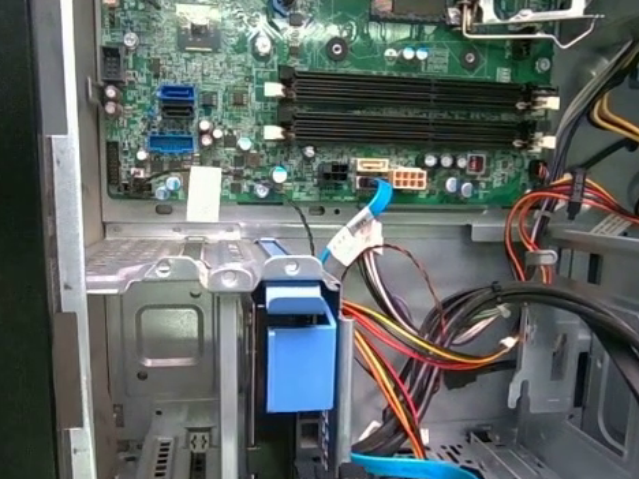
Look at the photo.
**Question:** Where along the depth axis is the spot at (552, 205), counting from the camera? In cm, please. Tell me briefly.
**Answer:** 31.4 cm from the camera.

**Question:** I'd like to know which is nearer the camera: the spot at (14, 470) or the spot at (486, 40). Answer in a sentence.
**Answer:** The spot at (14, 470) is closer to the camera.

**Question:** Need depth of the spot at (404, 296) from the camera. In cm, please. Answer in a sentence.
**Answer:** It's roughly 32.9 cm from the lens.

**Question:** Pick the nearer of the spot at (243, 384) and the spot at (407, 172). Tell me briefly.
**Answer:** The spot at (243, 384), by the look of it.

**Question:** Are the camera and the spot at (373, 268) less than 40 cm apart? Reply YES or NO.
**Answer:** YES

**Question:** Calculate the distance from the spot at (404, 296) to the spot at (486, 40). In cm, please. Answer in a sentence.
**Answer:** It comes to 15.2 cm.

